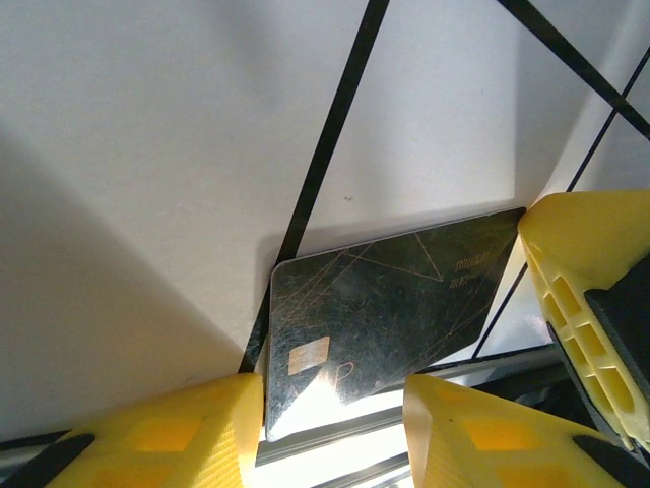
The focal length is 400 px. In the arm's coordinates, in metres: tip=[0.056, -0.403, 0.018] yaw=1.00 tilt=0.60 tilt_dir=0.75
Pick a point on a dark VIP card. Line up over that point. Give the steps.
Dark VIP card: pixel (364, 314)
Spot straight below the gripper: (311, 369)
Gap right in the image: about 0.016 m
Gap up in the image: about 0.010 m
Image right, in the arm's axes = (cos(yaw), sin(yaw)) = (cos(1.00), sin(1.00)) = (0.540, 0.841)
Image up, in the arm's axes = (-sin(yaw), cos(yaw)) = (-0.841, 0.540)
Move = gap right * image right + gap up * image up = 0.016 * (0.540, 0.841) + 0.010 * (-0.841, 0.540) = (0.000, 0.019) m
New position = tip + move = (0.056, -0.403) + (0.000, 0.019) = (0.056, -0.384) m
Distance to move = sqrt(0.000^2 + 0.019^2) = 0.019 m
Lined up before the move (within 0.02 m)? 0.019 < 0.02, so yes
